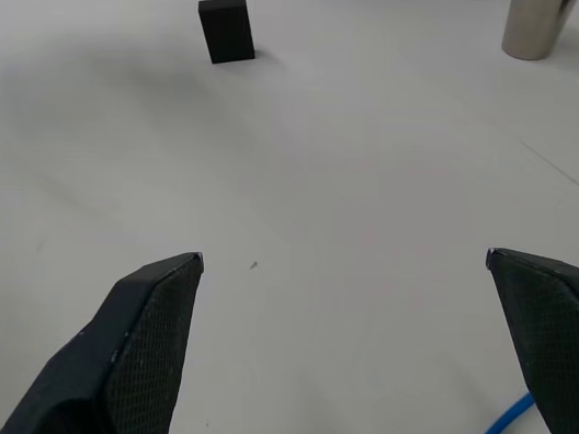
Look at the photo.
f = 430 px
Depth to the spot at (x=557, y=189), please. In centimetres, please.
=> 29.1 cm.
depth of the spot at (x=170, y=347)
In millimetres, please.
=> Roughly 80 mm.
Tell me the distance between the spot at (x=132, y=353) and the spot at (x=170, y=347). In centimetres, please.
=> roughly 1.6 cm
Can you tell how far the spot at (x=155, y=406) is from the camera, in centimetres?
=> I'd say 7.1 cm.
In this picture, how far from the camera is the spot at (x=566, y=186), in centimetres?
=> 29.2 cm or so.
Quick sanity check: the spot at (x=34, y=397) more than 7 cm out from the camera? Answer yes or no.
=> No
